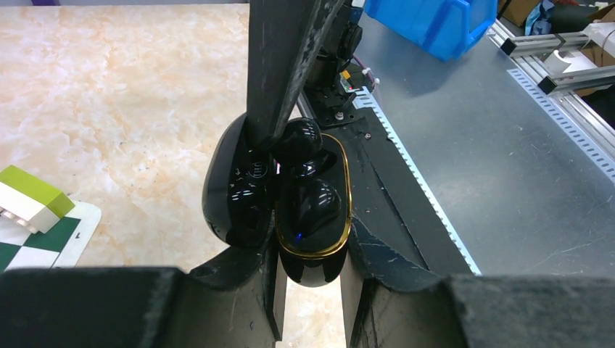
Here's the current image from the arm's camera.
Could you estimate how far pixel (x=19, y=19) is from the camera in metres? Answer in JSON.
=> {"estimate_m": 0.486}
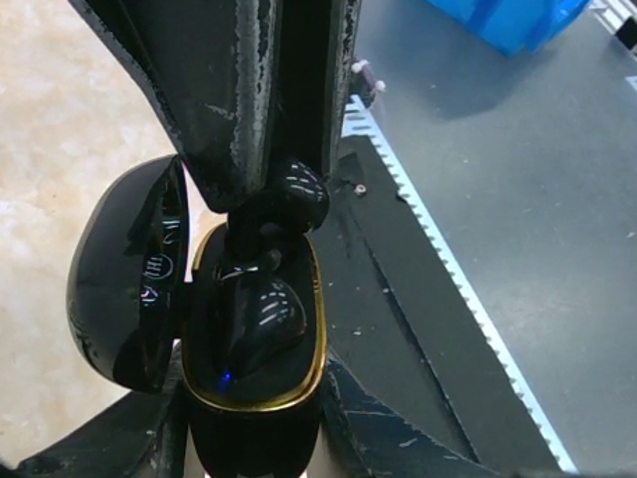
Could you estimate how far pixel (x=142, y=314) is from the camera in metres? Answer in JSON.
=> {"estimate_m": 0.082}
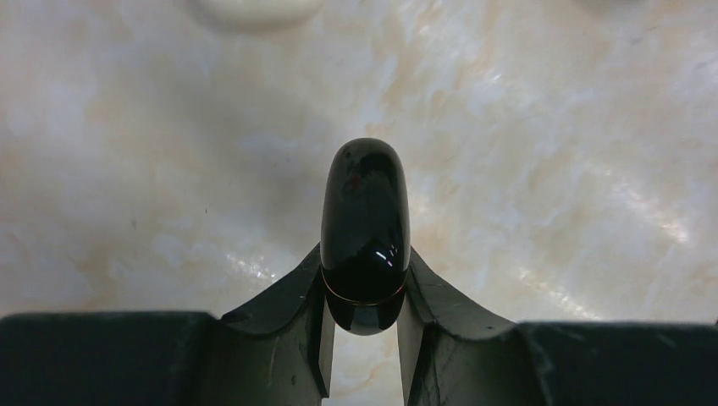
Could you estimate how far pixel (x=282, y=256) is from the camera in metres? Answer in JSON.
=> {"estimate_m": 0.183}
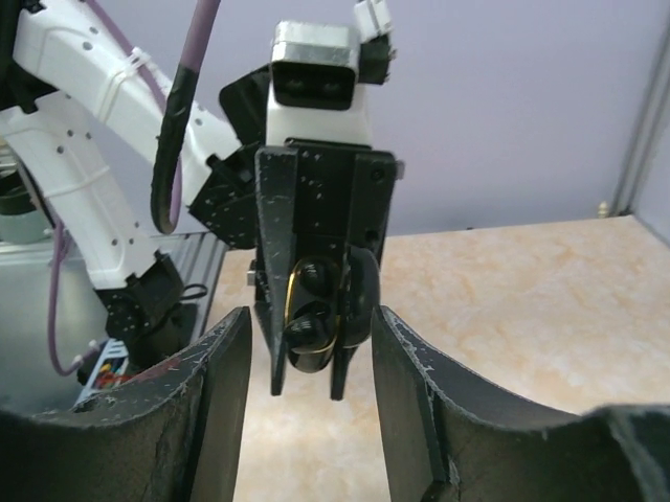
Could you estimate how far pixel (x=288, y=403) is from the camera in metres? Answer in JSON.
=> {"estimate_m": 0.516}
